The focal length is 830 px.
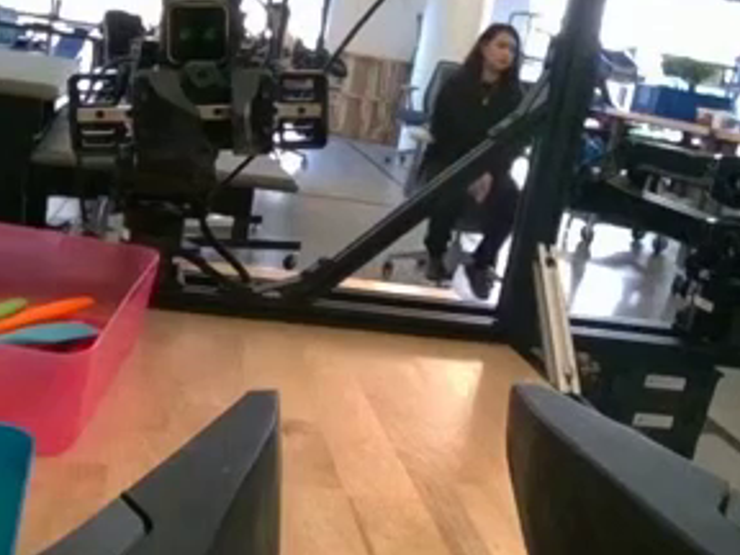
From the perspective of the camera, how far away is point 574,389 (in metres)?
0.76

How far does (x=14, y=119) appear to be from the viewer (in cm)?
105.0

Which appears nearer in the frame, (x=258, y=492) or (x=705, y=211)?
(x=258, y=492)

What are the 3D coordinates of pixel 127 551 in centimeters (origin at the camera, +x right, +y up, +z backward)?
(-1.9, -2.1, -6.3)

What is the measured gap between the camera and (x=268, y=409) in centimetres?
9.8

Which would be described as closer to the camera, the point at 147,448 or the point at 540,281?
the point at 147,448

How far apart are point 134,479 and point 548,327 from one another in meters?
0.45

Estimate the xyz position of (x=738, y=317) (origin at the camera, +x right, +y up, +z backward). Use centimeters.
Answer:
(38.4, -4.2, -90.0)

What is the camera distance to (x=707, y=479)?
7.9cm

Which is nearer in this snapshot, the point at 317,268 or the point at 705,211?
the point at 317,268

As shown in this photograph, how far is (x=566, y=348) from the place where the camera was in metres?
0.78

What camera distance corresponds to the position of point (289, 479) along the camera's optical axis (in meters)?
0.51

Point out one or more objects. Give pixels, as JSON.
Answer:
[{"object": "person", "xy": [471, 122]}]

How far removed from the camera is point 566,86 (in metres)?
0.78

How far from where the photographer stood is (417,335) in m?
0.82

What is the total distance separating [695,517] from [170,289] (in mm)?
718

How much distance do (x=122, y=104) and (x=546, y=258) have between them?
437mm

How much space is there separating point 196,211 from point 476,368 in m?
0.29
